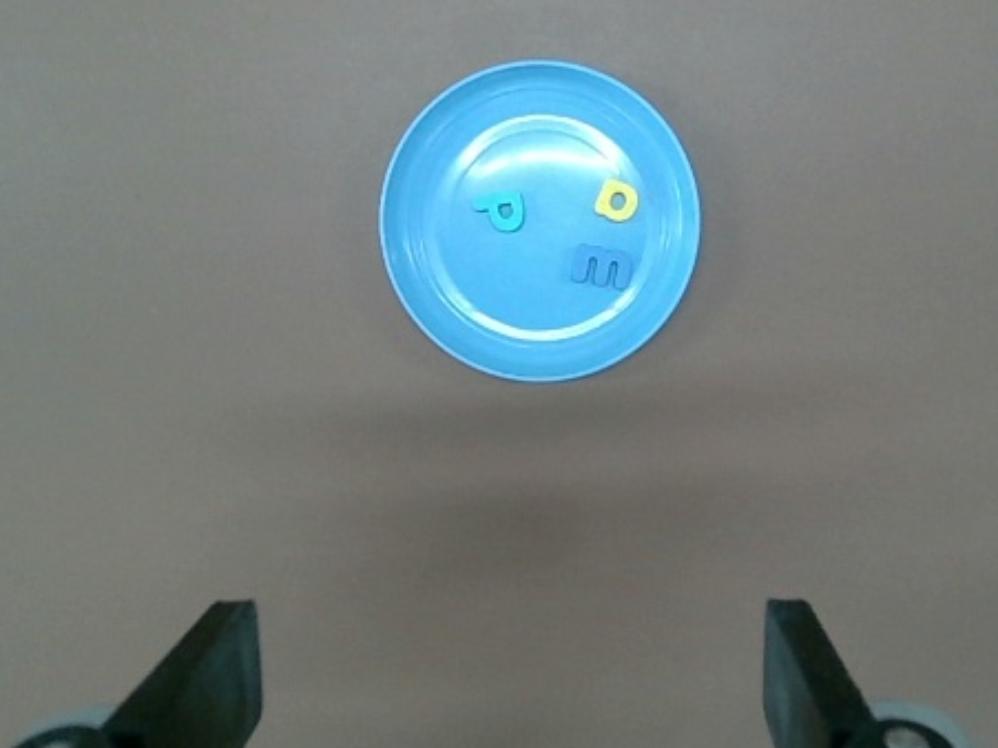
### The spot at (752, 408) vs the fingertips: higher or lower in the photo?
Higher

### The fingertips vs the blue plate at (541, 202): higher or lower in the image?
Lower

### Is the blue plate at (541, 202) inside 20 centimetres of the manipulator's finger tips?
No

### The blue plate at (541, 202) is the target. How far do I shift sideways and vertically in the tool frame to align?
0.8 centimetres to the left, 8.7 centimetres up

